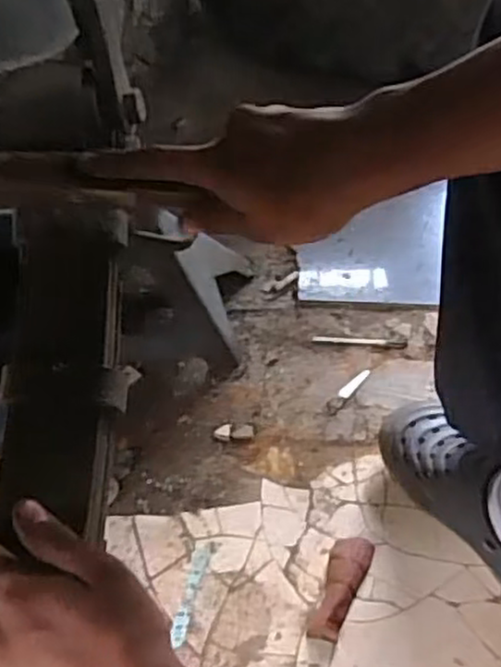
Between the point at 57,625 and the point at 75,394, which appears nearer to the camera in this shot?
the point at 57,625

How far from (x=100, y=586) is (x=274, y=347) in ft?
1.632

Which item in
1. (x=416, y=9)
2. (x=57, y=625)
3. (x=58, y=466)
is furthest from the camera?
(x=416, y=9)

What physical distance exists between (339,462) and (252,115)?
1.323 ft

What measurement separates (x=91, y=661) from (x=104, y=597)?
0.031 m

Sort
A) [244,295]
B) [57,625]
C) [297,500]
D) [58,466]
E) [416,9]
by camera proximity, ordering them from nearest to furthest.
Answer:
1. [57,625]
2. [58,466]
3. [297,500]
4. [244,295]
5. [416,9]

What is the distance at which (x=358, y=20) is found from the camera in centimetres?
100.7

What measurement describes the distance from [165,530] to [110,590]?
34.7cm

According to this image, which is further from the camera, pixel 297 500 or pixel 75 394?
pixel 297 500

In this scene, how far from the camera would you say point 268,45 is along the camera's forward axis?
3.782ft

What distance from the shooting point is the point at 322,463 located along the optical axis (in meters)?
0.730

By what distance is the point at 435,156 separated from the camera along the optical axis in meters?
0.382

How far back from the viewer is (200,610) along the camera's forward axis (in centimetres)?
64.3

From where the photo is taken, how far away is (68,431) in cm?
46.4

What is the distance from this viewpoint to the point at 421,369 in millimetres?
784

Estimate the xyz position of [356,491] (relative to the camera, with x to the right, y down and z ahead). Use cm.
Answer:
(10.8, 15.9, 70.0)

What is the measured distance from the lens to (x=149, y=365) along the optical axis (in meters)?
0.845

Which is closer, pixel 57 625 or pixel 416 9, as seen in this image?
pixel 57 625

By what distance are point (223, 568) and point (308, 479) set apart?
0.406ft

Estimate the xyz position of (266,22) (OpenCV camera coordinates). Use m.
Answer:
(0.031, -0.462, 1.126)

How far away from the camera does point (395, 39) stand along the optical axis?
3.327 feet

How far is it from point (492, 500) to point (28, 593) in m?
0.371

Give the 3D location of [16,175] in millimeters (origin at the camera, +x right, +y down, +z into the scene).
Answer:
(-143, -96, 477)
